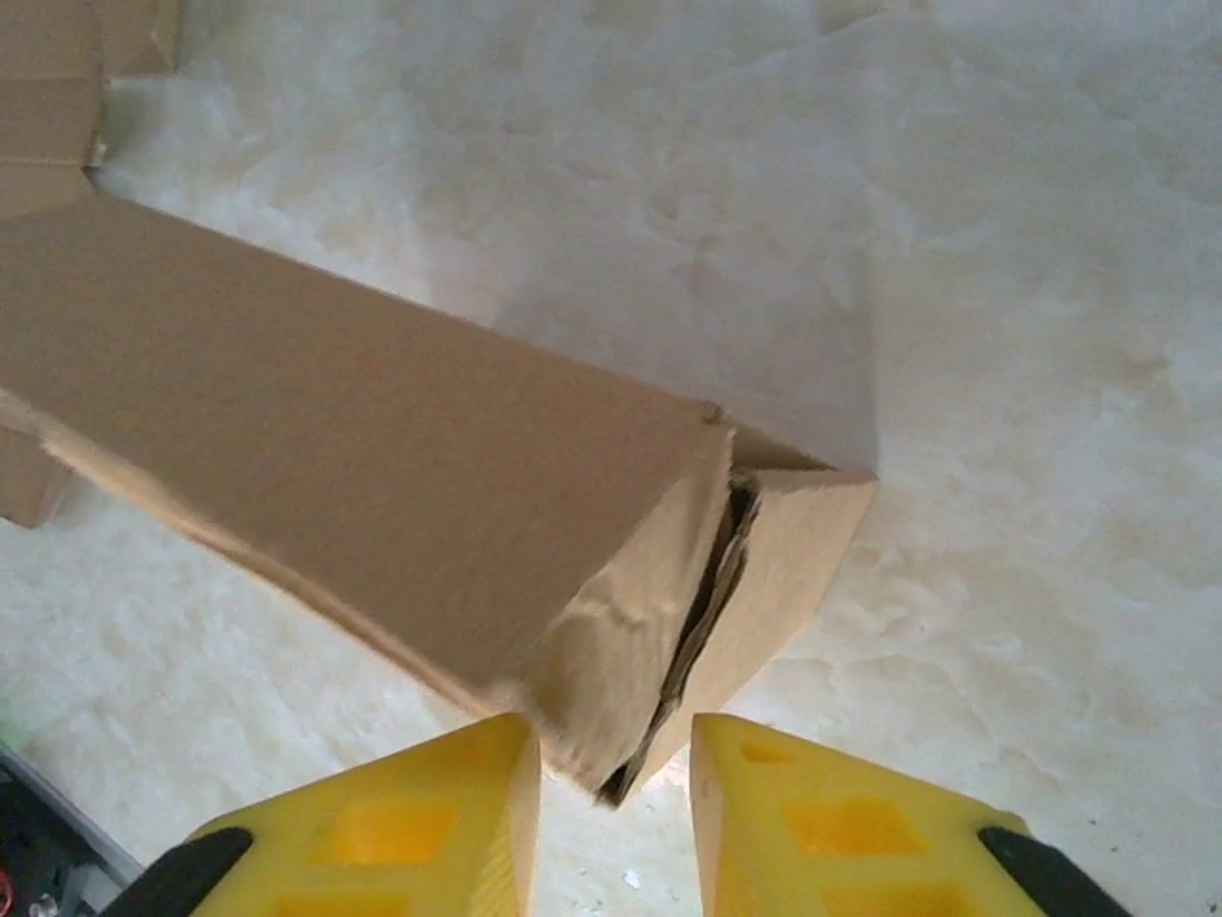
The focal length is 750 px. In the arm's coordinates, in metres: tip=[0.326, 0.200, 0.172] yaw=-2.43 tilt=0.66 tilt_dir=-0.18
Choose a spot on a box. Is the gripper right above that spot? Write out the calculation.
Box: pixel (558, 535)
Going straight down, the gripper lands at: (836, 598)
Error right in the image ~ -0.001 m
Error up in the image ~ 0.027 m
Image right, in the arm's axes = (cos(yaw), sin(yaw)) = (cos(-2.43), sin(-2.43)) = (-0.757, -0.653)
Image up, in the arm's axes = (-sin(yaw), cos(yaw)) = (0.653, -0.757)
Move = error right * image right + error up * image up = -0.001 * (-0.757, -0.653) + 0.027 * (0.653, -0.757) = (0.018, -0.020) m
Goal = tip + move = (0.326, 0.200) + (0.018, -0.020) = (0.344, 0.180) m
Distance to move = sqrt(0.018**2 + (-0.020)**2) = 0.027 m
Lined up (within 0.02 m)? 0.027 >= 0.02, so no
